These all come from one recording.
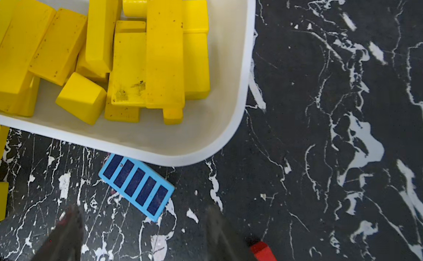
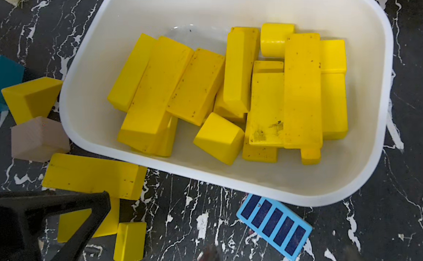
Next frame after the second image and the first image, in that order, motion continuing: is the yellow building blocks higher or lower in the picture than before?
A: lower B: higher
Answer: B
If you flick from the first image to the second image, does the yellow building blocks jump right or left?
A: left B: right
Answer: B
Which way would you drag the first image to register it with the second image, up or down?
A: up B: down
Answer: B
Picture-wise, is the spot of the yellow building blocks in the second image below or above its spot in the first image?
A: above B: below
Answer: B
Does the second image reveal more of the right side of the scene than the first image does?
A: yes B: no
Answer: B
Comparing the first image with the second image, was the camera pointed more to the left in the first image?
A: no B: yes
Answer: A
